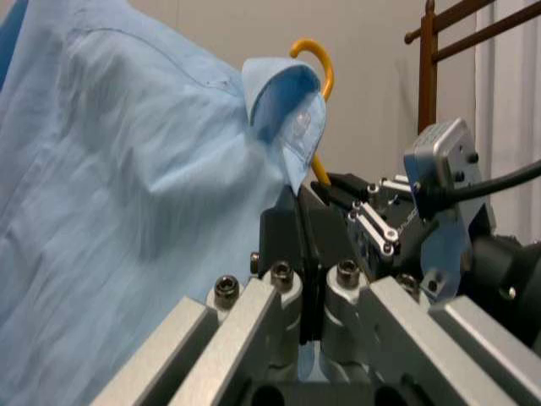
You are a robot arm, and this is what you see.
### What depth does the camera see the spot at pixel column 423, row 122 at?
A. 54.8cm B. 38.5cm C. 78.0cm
C

